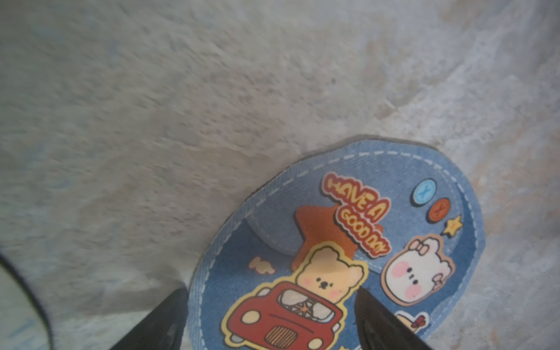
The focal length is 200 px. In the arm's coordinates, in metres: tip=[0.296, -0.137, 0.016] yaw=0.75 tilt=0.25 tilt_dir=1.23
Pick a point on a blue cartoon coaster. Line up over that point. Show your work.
Blue cartoon coaster: at (368, 216)
Going straight down, the gripper lands at: (273, 284)
Error right in the picture ≈ 0.048 m
Error up in the picture ≈ 0.030 m
Picture right, in the arm's axes = (cos(yaw), sin(yaw)) = (cos(0.75), sin(0.75)) = (0.732, 0.682)
Picture up, in the arm's axes = (-sin(yaw), cos(yaw)) = (-0.682, 0.732)
Move = error right × picture right + error up × picture up = 0.048 × (0.732, 0.682) + 0.030 × (-0.682, 0.732) = (0.015, 0.055) m
New position = tip + move = (0.296, -0.137) + (0.015, 0.055) = (0.311, -0.082) m
Length of the move = √(0.015² + 0.055²) = 0.057 m
Lined up before moving (within 0.02 m)? 0.057 ≥ 0.02, so no
